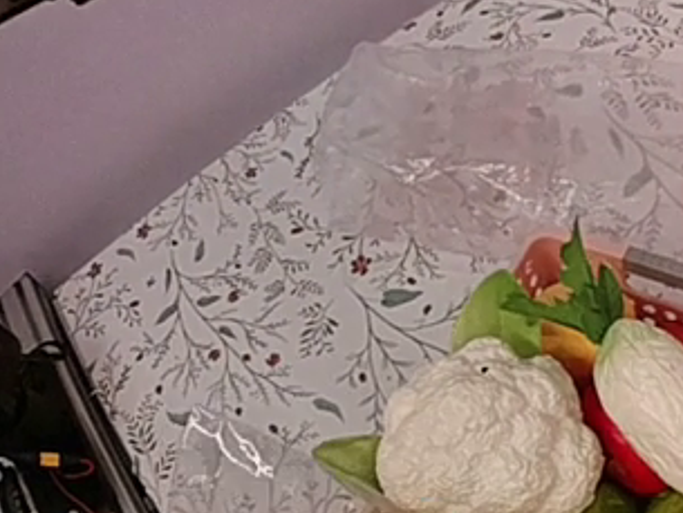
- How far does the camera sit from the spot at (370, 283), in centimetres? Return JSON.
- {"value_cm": 61.2}
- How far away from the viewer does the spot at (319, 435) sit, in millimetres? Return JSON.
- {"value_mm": 547}
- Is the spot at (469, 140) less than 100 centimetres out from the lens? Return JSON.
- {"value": true}
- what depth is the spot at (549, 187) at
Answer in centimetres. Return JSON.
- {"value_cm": 60.4}
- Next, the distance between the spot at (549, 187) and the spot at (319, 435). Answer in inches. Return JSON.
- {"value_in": 10.6}
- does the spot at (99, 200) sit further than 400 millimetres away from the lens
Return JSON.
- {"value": true}
